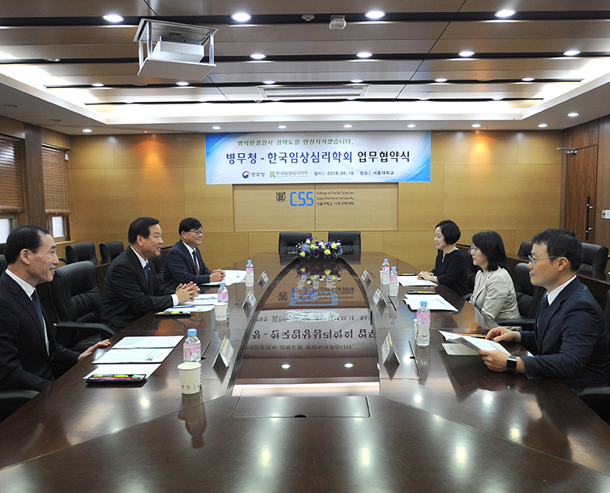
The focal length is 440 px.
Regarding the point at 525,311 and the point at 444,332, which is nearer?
the point at 444,332

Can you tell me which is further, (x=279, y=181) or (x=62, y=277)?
(x=279, y=181)

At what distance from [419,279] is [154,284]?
2262 millimetres

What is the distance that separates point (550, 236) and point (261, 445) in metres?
1.55

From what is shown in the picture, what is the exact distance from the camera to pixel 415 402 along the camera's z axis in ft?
4.88

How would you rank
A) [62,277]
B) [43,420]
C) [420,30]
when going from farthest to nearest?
1. [420,30]
2. [62,277]
3. [43,420]

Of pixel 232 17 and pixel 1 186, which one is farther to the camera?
pixel 1 186

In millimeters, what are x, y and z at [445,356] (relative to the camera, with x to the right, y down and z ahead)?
(612, 480, 1924)

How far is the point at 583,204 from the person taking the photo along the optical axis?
23.2 ft

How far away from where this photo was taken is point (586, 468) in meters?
1.10

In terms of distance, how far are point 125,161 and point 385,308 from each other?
6.57 m

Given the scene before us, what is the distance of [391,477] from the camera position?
1.07m

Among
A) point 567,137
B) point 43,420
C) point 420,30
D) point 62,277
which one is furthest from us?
point 567,137

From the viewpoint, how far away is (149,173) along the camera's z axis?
7.91 meters

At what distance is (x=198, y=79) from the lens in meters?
3.72

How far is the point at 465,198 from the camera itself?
307 inches

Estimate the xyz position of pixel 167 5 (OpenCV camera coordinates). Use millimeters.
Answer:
(-970, -1697, 3100)

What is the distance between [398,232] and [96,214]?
5.48m

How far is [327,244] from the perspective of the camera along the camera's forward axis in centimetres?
557

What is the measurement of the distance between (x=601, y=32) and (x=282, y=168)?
509 cm

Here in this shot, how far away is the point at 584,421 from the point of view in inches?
52.6

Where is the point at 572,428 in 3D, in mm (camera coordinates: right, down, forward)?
(787, 535, 1297)

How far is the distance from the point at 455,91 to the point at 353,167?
2.35 metres
